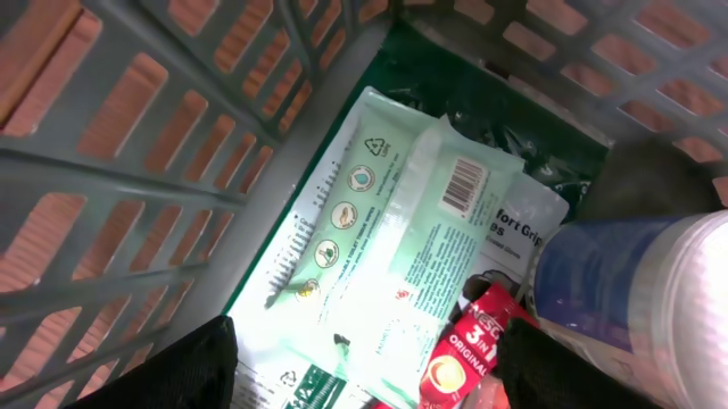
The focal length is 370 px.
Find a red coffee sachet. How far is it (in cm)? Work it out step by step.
Pixel: (466, 352)
Opposite edges: (444, 333), (489, 372)
Size in the image = sqrt((489 - 444)^2 + (372 - 333)^2) = 60 px
Physical size: about 2.8 cm
Distance = focal length * physical size / size in the image = 370 * 2.8 / 60 = 17.3 cm
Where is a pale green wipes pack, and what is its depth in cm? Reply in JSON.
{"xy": [387, 261], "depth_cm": 16.9}
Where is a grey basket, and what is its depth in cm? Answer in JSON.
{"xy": [171, 170], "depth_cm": 11.2}
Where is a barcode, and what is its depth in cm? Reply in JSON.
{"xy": [465, 185], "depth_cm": 17.7}
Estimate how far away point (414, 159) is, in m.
0.17
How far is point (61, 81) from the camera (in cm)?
6.5
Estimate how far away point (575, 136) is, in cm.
20.5
